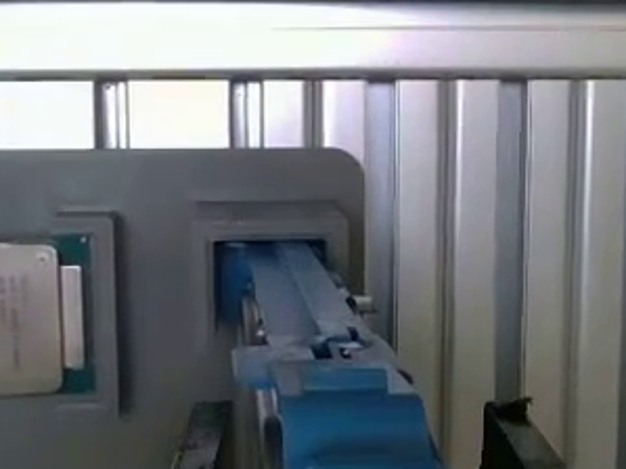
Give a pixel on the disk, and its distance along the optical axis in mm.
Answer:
(319, 354), 144 mm

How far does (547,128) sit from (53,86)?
0.485 feet

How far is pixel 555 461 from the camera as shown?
0.13m

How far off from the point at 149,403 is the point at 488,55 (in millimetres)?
142

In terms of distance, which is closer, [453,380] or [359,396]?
[359,396]

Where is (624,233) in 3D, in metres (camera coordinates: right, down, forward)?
(0.096, -0.001, 0.258)

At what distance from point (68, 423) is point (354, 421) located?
143mm

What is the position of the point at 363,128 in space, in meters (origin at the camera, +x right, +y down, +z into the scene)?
(0.015, -0.032, 0.246)

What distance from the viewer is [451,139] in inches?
9.83

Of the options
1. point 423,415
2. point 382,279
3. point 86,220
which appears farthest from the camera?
point 382,279

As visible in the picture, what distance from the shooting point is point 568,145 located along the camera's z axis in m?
0.25

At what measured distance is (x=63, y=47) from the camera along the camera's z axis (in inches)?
9.22

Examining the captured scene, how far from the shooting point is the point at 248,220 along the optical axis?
0.23 m

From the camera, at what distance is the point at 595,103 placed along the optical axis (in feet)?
0.83

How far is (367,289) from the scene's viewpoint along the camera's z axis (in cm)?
24.9

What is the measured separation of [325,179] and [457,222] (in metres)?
0.04

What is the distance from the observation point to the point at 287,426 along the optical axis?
0.12 m

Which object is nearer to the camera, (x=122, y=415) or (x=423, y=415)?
(x=423, y=415)
